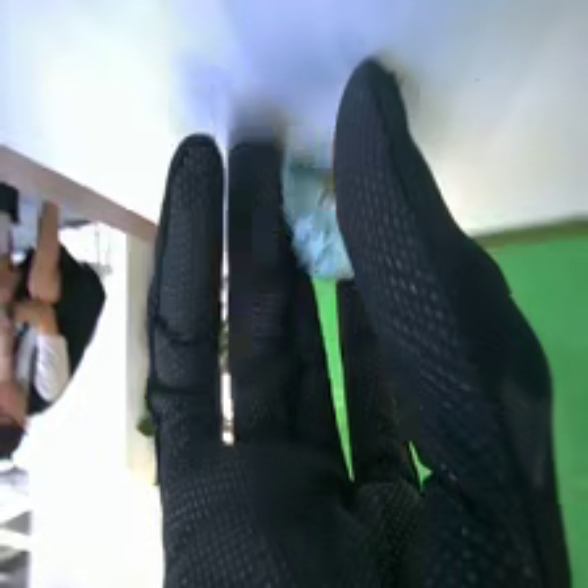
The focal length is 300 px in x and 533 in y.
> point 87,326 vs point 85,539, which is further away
Point 85,539
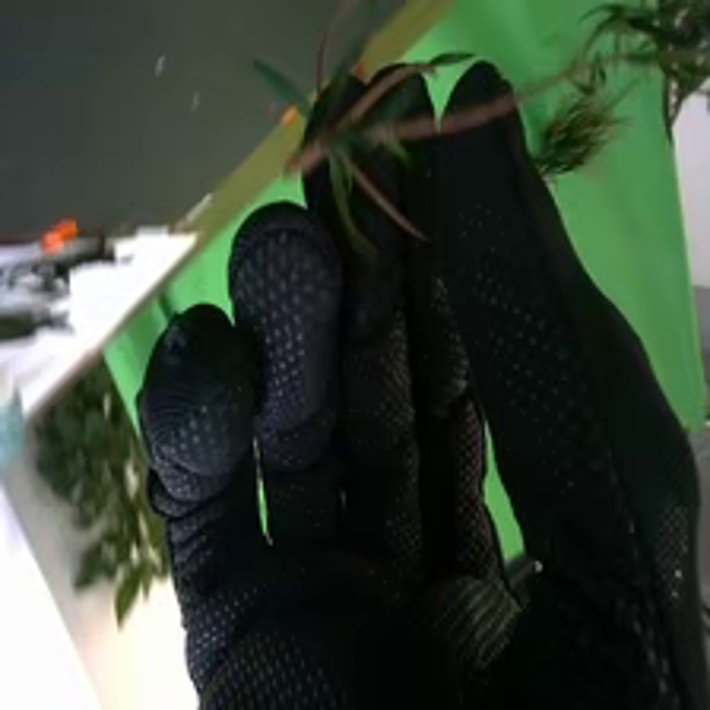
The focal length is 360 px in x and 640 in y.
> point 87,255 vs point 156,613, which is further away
Point 156,613
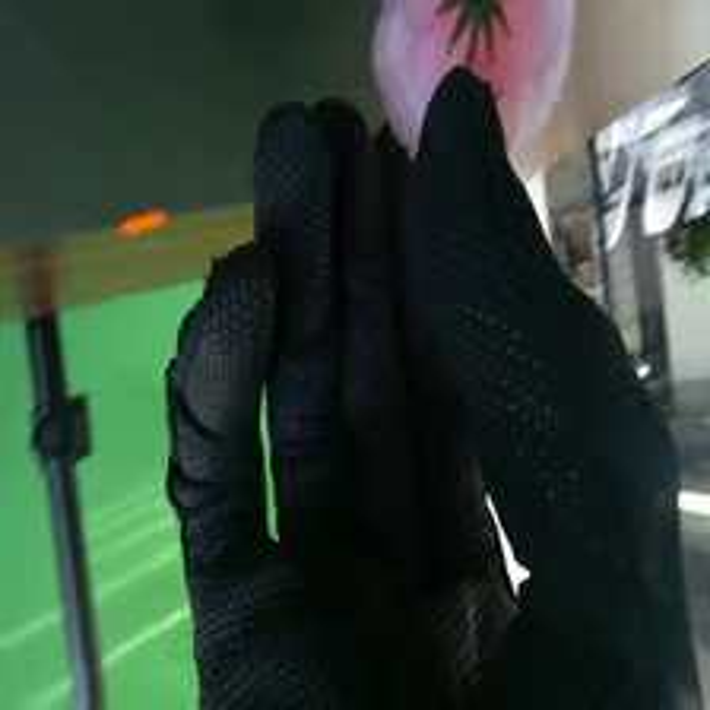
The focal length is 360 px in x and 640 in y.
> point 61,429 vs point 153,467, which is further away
Point 153,467
